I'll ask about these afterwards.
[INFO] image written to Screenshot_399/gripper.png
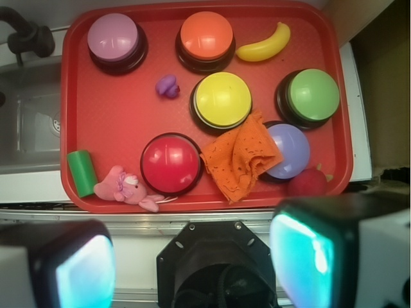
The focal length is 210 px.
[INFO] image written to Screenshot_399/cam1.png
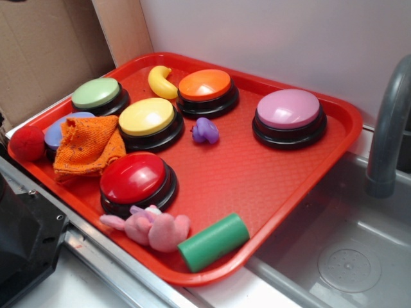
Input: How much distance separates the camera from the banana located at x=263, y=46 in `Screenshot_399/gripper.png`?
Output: approx. 28.9 centimetres
